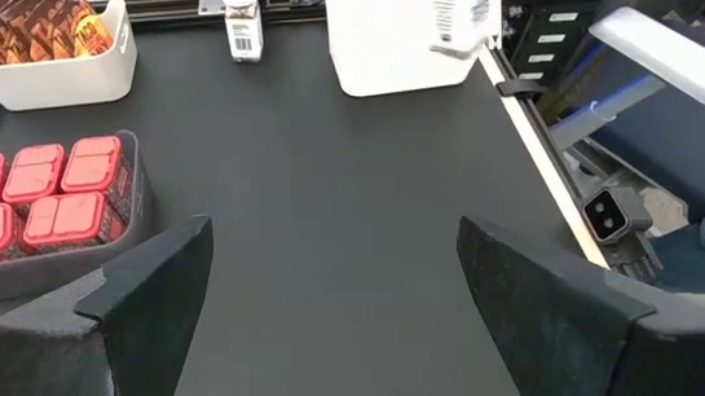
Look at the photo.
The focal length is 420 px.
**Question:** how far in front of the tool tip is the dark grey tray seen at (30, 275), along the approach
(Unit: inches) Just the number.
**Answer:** 8.9

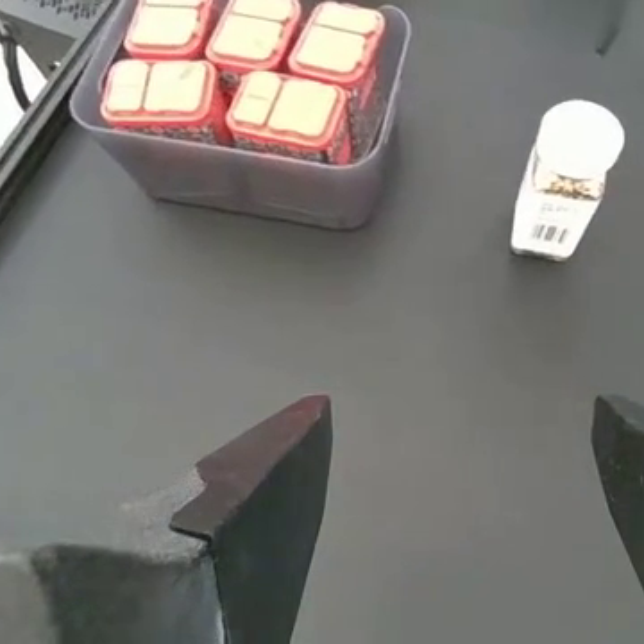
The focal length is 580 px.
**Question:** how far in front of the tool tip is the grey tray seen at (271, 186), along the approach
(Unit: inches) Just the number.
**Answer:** 11.3

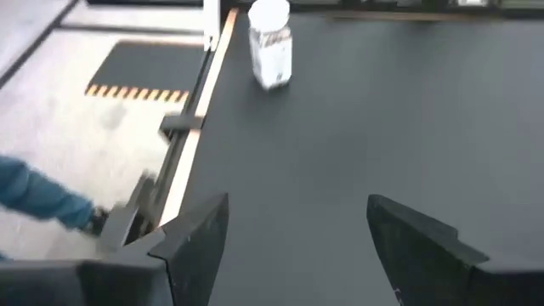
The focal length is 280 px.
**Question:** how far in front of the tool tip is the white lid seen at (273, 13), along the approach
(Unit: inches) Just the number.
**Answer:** 10.1

